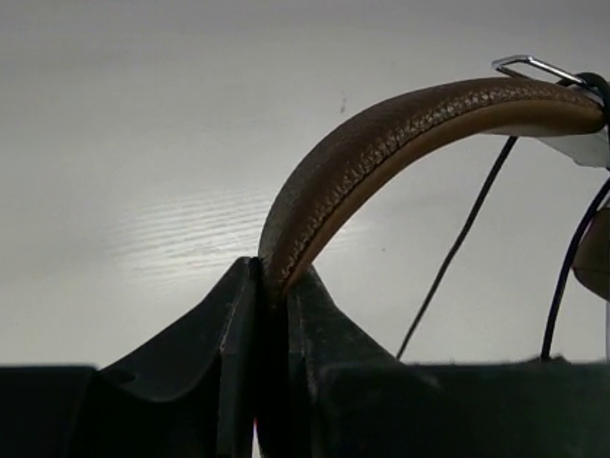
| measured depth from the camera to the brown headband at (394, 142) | 12 centimetres |
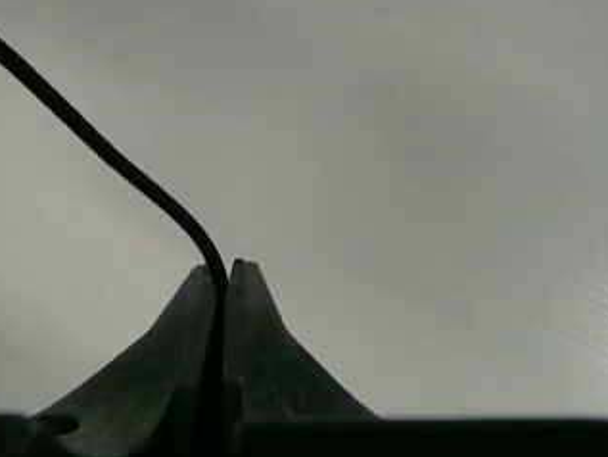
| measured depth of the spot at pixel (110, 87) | 44 centimetres |
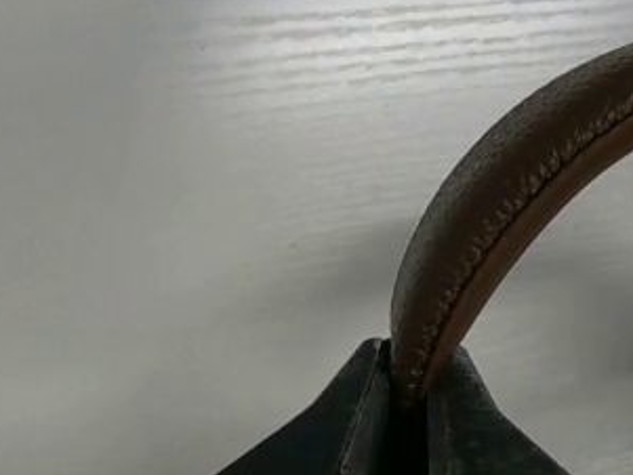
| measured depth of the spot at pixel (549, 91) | 12 centimetres |
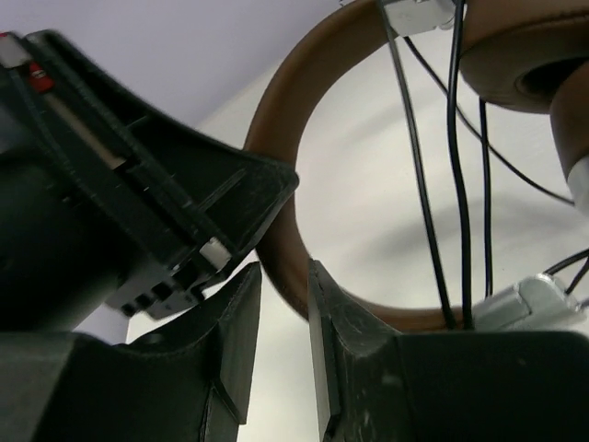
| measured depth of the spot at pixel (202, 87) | 59 centimetres |
